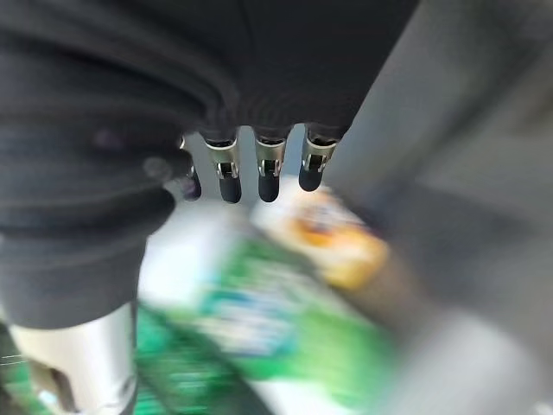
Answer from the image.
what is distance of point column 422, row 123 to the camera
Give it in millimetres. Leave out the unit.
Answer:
217
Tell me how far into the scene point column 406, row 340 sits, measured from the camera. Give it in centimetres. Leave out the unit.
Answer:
17.4
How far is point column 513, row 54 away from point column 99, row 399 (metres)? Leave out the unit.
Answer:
0.303
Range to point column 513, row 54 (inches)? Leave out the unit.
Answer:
7.6
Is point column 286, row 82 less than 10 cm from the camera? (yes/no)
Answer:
Yes.
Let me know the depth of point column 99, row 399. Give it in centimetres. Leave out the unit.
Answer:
7.0
